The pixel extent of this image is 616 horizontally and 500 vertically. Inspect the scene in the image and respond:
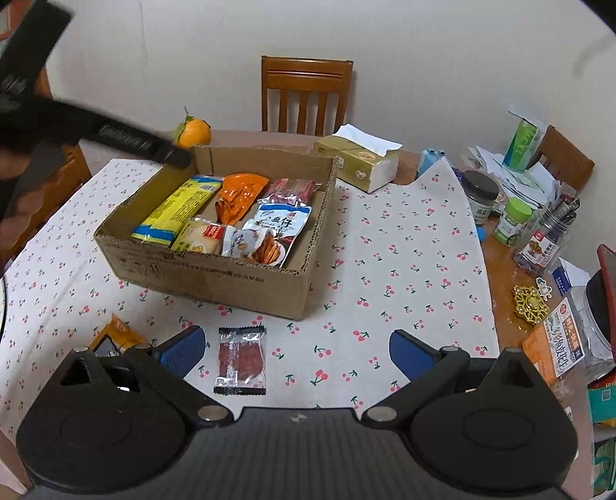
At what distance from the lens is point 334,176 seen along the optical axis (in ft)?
1.25

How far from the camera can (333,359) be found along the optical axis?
0.27m

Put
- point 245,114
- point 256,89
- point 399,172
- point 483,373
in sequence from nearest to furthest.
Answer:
point 483,373 < point 399,172 < point 256,89 < point 245,114

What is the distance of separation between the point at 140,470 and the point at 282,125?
1310mm

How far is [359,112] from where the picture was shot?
1.14m

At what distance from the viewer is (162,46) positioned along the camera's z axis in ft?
3.26

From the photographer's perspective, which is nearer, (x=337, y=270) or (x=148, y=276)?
(x=148, y=276)

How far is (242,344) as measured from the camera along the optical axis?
0.907ft

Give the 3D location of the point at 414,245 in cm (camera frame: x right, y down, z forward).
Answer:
(16.8, -2.6, 39.1)

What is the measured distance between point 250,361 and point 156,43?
154.1 cm

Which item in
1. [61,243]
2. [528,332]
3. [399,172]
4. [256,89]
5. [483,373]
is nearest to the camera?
[483,373]

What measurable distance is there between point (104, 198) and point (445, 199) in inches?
24.69

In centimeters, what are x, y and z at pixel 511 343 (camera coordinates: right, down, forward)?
(27.3, 10.1, 28.0)

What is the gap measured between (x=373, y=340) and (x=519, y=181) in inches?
40.74

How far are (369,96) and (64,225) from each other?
120.8 centimetres

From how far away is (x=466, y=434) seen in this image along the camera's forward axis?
0.144 ft

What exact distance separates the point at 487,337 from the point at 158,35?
1.66 m

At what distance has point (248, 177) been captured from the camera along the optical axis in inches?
17.37

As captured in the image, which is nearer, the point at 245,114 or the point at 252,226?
the point at 252,226

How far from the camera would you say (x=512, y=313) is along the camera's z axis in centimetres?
31.2

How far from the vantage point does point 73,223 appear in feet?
1.35

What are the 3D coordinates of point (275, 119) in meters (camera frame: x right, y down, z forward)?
(-0.102, -0.659, 1.184)
